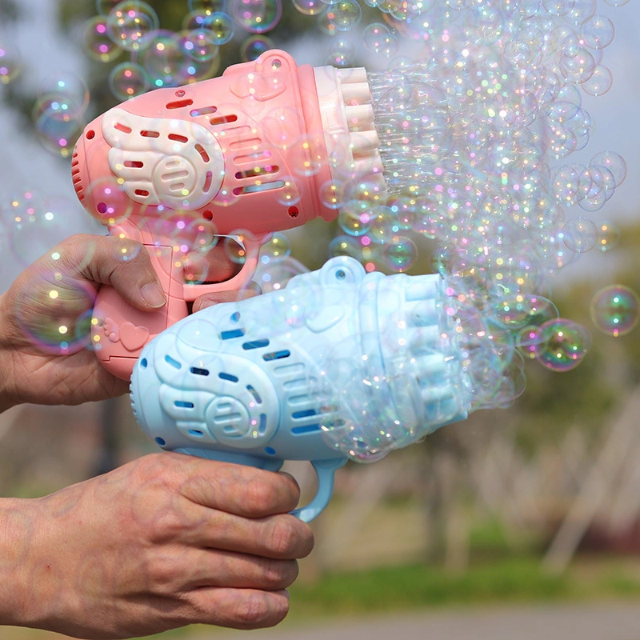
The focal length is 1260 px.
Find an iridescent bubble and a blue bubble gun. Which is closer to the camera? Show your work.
Iridescent bubble: pixel (60, 117), depth ~ 79.4 cm
Blue bubble gun: pixel (306, 374), depth ~ 62.0 cm
Depths: 62.0 < 79.4
Answer: blue bubble gun
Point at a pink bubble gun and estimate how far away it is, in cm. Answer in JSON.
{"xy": [218, 177], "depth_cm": 71.3}
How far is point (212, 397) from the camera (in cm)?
62.7
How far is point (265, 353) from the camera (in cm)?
62.5
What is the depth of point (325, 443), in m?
0.64
